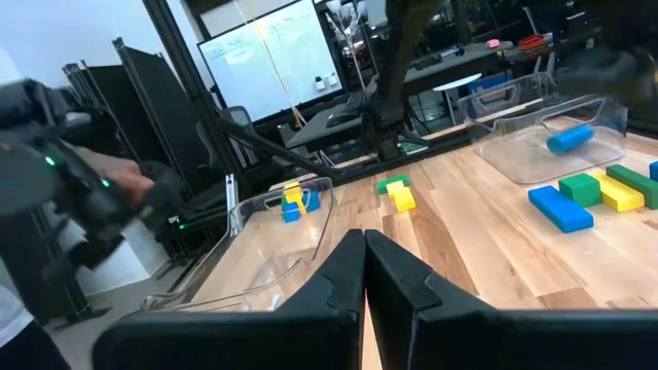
| depth reading for the yellow block at (622, 198) (cm) | 36 |
| range to the green block at (579, 186) from gripper tips (cm) | 39 |
| TCP lateral offset to the yellow block at (622, 198) (cm) | right 30 |
